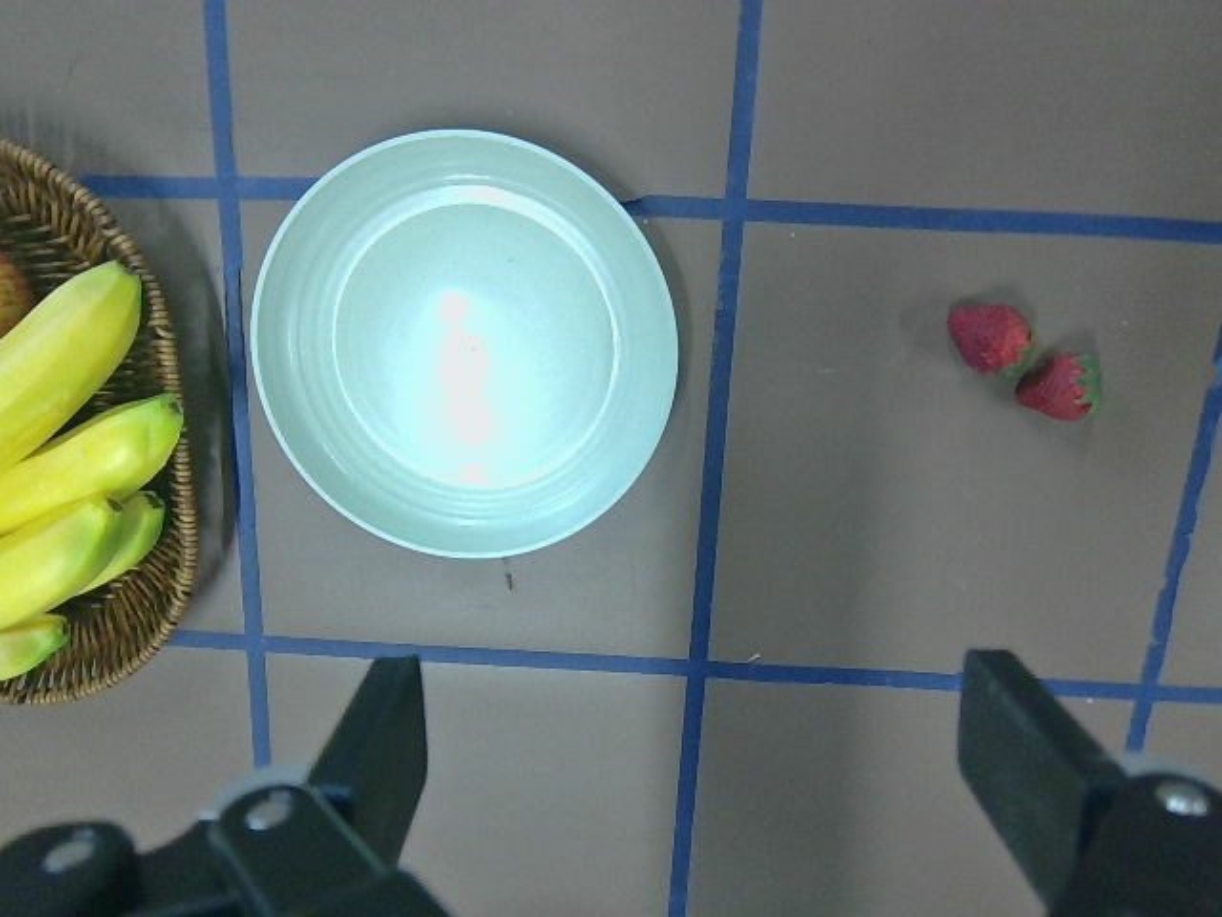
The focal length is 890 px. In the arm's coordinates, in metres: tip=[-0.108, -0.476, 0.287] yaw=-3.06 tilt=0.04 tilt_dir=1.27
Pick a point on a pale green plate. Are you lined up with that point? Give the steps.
Pale green plate: pixel (466, 339)
Going straight down, the gripper lands at: (671, 401)
Error right in the picture ≈ -0.098 m
Error up in the picture ≈ 0.029 m
Picture right, in the arm's axes = (cos(yaw), sin(yaw)) = (cos(-3.06), sin(-3.06)) = (-0.997, -0.082)
Picture up, in the arm's axes = (-sin(yaw), cos(yaw)) = (0.082, -0.997)
Move = error right * picture right + error up * picture up = -0.098 * (-0.997, -0.082) + 0.029 * (0.082, -0.997) = (0.100, -0.021) m
Goal = tip + move = (-0.108, -0.476) + (0.100, -0.021) = (-0.008, -0.497) m
Length of the move = sqrt(0.100^2 + (-0.021)^2) = 0.102 m
Lined up (within 0.02 m)? 0.102 >= 0.02, so no
